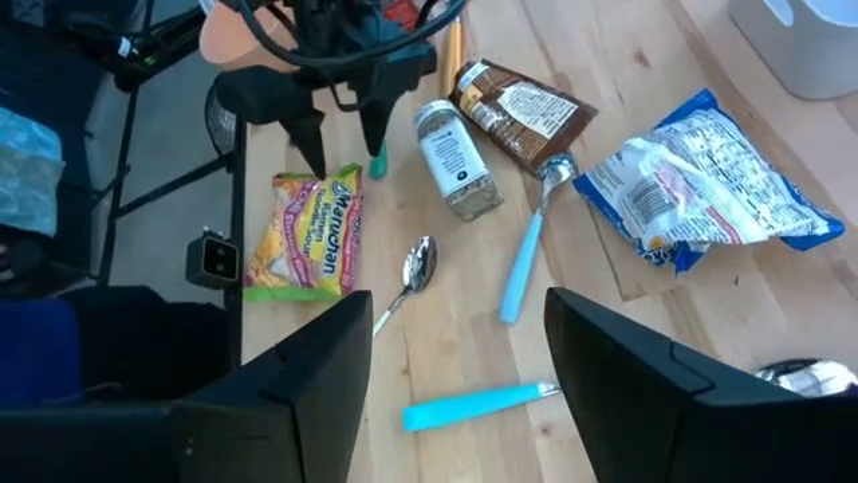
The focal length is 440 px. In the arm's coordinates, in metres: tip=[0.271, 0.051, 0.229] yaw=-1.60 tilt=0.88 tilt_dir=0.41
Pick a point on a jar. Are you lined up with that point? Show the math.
Jar: pixel (457, 167)
Spot straight below the gripper: (599, 385)
Offset right in the picture ≈ -0.080 m
Offset up in the picture ≈ 0.174 m
Picture right, in the arm's axes = (cos(yaw), sin(yaw)) = (cos(-1.60), sin(-1.60)) = (-0.029, -1.000)
Picture up, in the arm's axes = (-sin(yaw), cos(yaw)) = (1.000, -0.029)
Move = offset right × picture right + offset up × picture up = -0.080 × (-0.029, -1.000) + 0.174 × (1.000, -0.029) = (0.176, 0.075) m
Goal = tip + move = (0.271, 0.051) + (0.176, 0.075) = (0.447, 0.126) m
Distance to move = √(0.176² + 0.075²) = 0.191 m
Lined up (within 0.02 m)? 0.191 ≥ 0.02, so no
